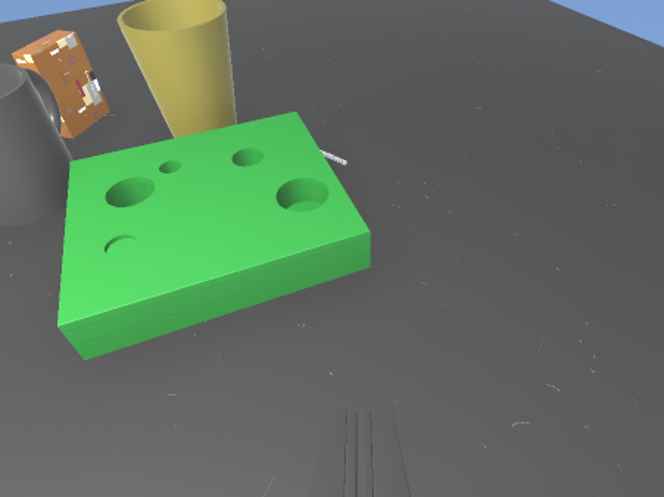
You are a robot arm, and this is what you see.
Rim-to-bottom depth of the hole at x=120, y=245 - 3 millimetres
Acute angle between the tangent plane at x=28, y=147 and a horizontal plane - 90 deg
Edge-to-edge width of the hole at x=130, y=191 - 31 millimetres
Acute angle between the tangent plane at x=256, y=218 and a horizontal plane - 0 deg
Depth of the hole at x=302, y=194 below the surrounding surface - 21 millimetres
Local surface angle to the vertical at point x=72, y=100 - 0 deg
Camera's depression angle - 47 deg
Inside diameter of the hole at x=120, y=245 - 17 millimetres
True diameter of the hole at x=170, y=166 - 15 millimetres
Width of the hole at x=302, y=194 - 34 millimetres
